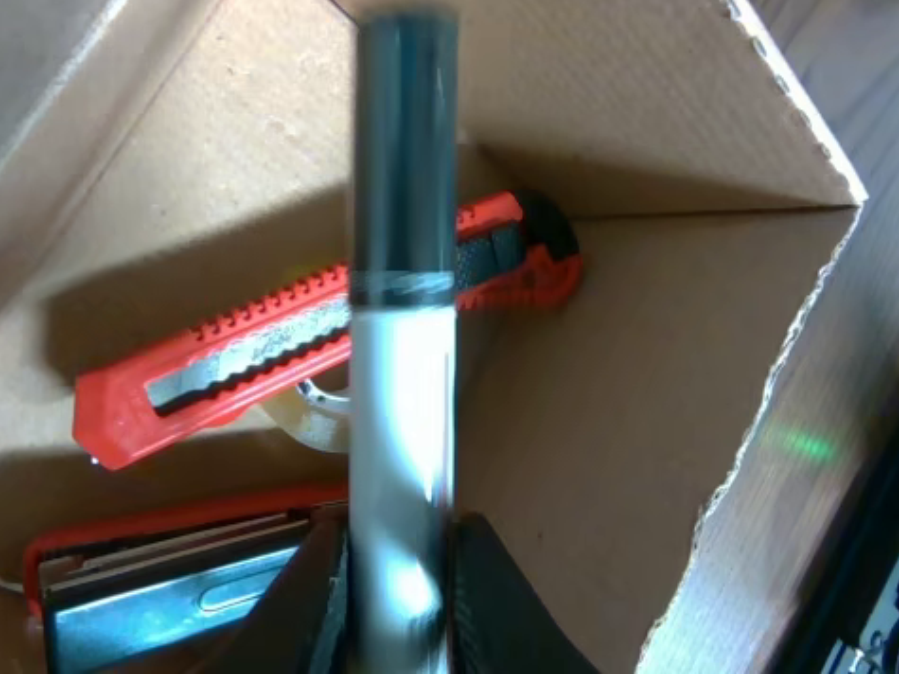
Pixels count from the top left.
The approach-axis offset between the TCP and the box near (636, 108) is 7.7 cm.
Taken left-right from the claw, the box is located 5.7 cm to the right.
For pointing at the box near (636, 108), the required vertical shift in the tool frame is up.
